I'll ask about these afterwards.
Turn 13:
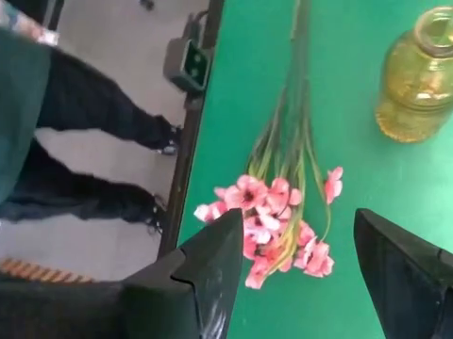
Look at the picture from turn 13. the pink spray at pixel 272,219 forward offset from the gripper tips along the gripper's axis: 5.1 inches.
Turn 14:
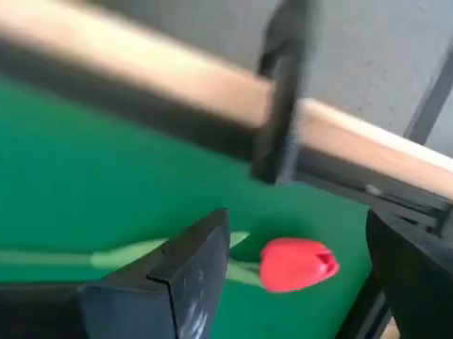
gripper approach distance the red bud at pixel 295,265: 2.2 inches.
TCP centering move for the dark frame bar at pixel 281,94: Left by 0.2 inches and up by 1.6 inches.
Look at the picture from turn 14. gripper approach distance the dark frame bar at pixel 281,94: 1.9 inches.
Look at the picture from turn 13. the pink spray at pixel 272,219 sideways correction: Left by 0.4 inches.
